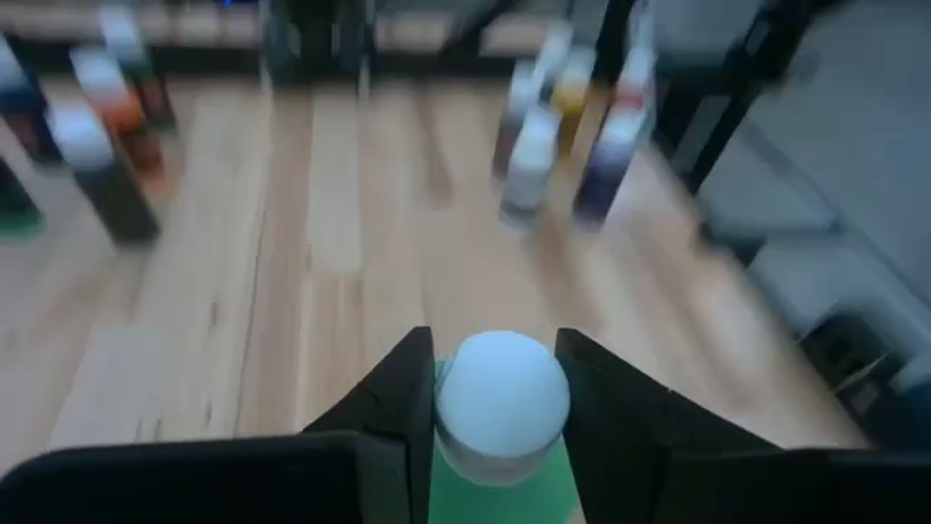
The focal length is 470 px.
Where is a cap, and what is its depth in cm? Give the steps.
Pixel: (79, 131)
Edge pixels: (66, 106), (96, 166)
Size in the image = sqrt((96 - 66)^2 + (166 - 106)^2) = 67 px
Real size: about 4.0 cm
Depth = focal length * real size / size in the image = 470 * 4.0 / 67 = 28.1 cm
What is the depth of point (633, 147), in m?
0.376
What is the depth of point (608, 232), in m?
0.426
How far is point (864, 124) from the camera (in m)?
2.400
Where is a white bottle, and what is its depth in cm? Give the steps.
Pixel: (534, 150)
Edge pixels: (516, 218), (547, 109)
Size in the image = sqrt((547 - 516)^2 + (218 - 109)^2) = 113 px
Real size: about 9.3 cm
Depth = focal length * real size / size in the image = 470 * 9.3 / 113 = 38.7 cm
